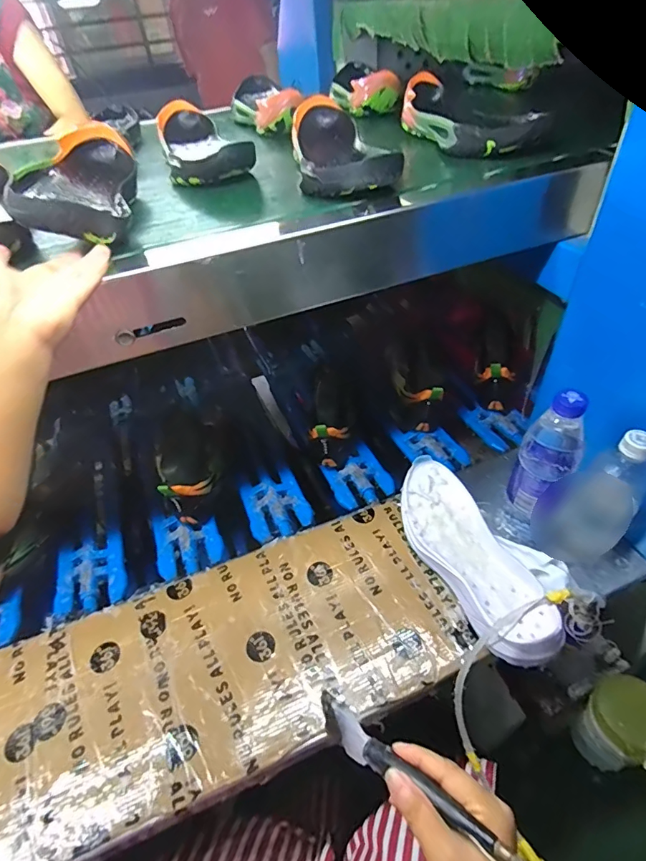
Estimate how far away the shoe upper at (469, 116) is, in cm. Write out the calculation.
Edge pixels: (404, 89), (541, 138)
True size across the line of sight ≈ 19.2 cm
Size in the image = √((541 − 404)² + (138 − 89)²) = 145 px
Focal length ≈ 450 px
Depth = focal length × true size ÷ size in the image = 450 × 19.2 ÷ 145 = 59.6 cm
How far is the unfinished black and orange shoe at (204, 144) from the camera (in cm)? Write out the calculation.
Edge pixels: (160, 142), (254, 143)
True size across the line of sight ≈ 12.8 cm
Size in the image = √((254 − 160)² + (143 − 142)²) = 94 px
Depth = focal length × true size ÷ size in the image = 450 × 12.8 ÷ 94 = 61.3 cm
